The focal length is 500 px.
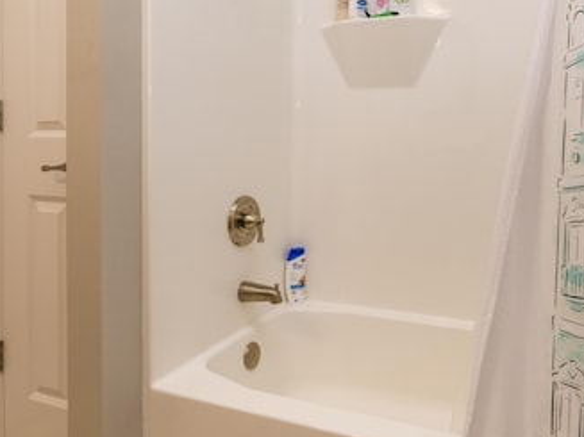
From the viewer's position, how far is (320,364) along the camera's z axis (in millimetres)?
1785

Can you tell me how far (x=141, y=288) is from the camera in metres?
1.26

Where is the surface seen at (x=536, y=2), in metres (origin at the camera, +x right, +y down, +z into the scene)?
(0.75, -0.66, 1.45)

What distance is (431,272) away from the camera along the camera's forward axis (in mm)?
1680

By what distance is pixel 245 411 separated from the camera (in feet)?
3.79

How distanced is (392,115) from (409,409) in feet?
3.16

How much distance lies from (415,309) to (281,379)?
1.63 ft

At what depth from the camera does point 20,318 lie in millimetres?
1662

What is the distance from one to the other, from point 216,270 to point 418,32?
97cm

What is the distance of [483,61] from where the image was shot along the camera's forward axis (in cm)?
153

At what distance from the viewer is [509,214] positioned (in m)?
0.89

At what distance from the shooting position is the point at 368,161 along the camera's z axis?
174cm

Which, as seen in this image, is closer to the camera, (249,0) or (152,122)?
(152,122)

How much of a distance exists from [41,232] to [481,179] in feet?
4.56

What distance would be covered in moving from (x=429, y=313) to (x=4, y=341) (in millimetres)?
1380

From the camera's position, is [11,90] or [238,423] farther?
[11,90]

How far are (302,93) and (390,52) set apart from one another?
0.36 m

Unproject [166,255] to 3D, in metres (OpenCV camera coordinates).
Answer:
(-0.31, 0.09, 1.30)

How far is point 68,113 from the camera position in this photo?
1.15 metres

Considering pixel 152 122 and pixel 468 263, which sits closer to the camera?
pixel 152 122

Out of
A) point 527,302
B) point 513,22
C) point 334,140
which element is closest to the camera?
point 527,302

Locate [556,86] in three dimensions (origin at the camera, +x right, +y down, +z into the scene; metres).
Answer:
(0.46, -0.23, 0.84)

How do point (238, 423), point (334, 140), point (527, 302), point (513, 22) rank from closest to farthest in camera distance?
1. point (527, 302)
2. point (238, 423)
3. point (513, 22)
4. point (334, 140)
